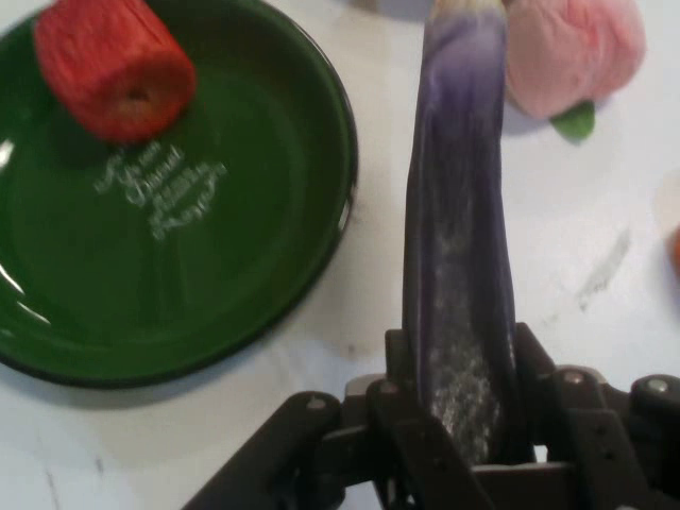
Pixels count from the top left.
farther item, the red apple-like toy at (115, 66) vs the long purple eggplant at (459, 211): red apple-like toy
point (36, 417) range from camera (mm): 318
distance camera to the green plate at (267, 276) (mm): 331
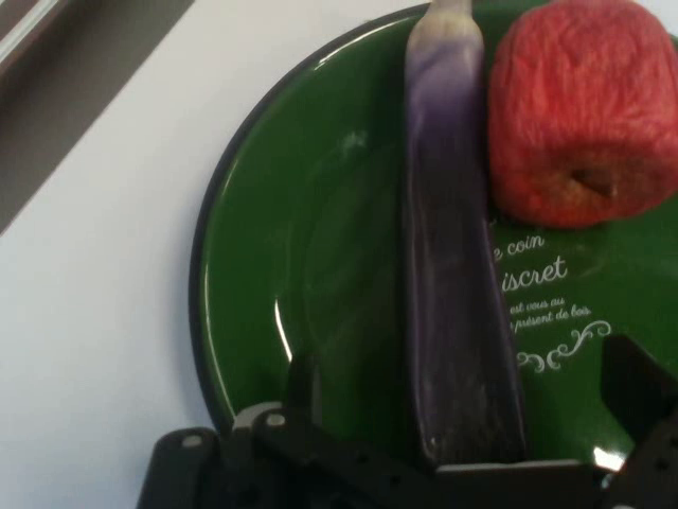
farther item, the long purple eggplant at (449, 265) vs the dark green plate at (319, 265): dark green plate
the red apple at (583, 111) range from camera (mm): 199
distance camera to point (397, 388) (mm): 226
